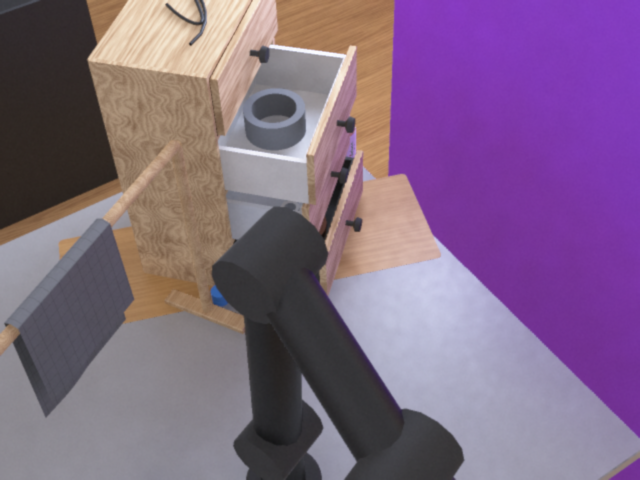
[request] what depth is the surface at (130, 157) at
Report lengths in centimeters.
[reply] 146
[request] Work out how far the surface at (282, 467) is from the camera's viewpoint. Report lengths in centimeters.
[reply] 122
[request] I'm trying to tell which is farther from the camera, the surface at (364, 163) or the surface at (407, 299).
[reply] surface at (364, 163)
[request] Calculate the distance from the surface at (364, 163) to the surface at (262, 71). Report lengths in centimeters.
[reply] 140
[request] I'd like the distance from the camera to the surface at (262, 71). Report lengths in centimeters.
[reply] 163
